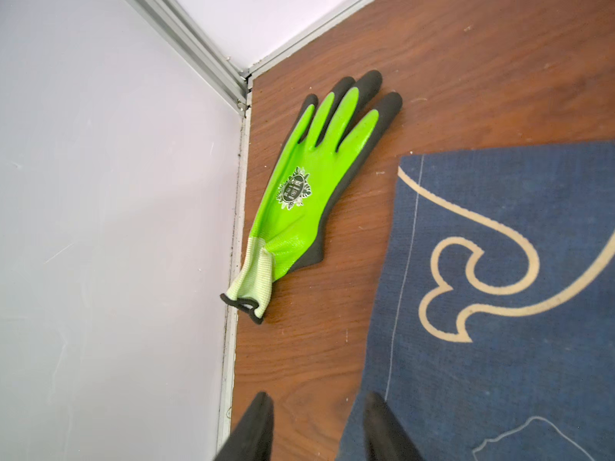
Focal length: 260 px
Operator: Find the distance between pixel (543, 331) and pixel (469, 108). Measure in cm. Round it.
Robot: 15 centimetres.
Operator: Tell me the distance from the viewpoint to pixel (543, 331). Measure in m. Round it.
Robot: 0.14 metres.
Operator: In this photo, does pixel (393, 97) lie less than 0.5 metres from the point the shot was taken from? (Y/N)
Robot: Y.
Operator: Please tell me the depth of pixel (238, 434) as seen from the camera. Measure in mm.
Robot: 70 millimetres.
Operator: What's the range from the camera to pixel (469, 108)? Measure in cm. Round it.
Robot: 20 centimetres.
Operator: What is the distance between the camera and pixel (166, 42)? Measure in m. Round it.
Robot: 0.33 metres.
